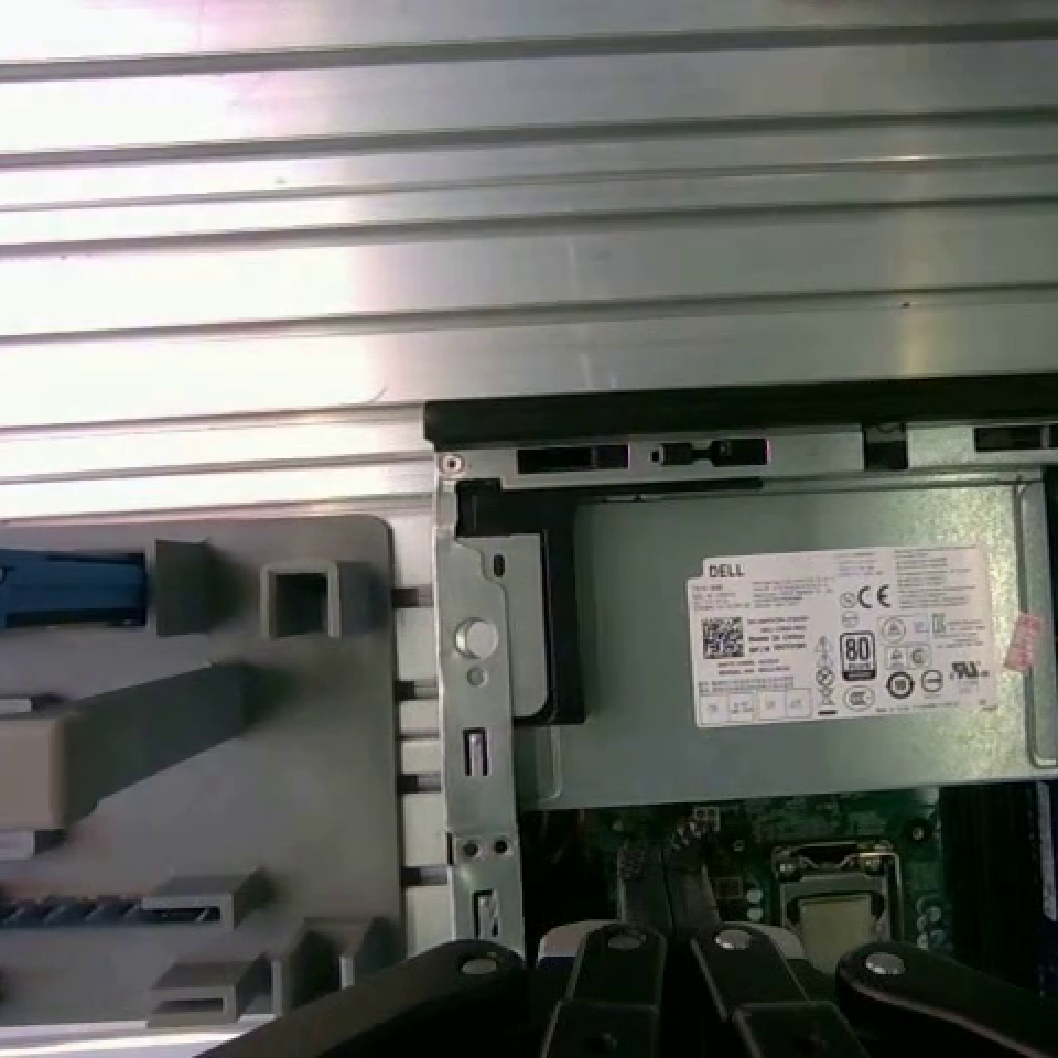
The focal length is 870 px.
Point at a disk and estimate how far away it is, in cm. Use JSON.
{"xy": [27, 591], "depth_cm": 26.1}
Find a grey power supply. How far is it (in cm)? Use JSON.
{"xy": [787, 664], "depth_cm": 21.9}
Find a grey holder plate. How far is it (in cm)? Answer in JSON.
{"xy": [150, 884], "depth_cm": 36.2}
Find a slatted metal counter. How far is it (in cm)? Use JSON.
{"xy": [569, 221], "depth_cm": 38.1}
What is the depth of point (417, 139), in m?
0.380
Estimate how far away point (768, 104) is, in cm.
38.4
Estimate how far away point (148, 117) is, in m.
0.377
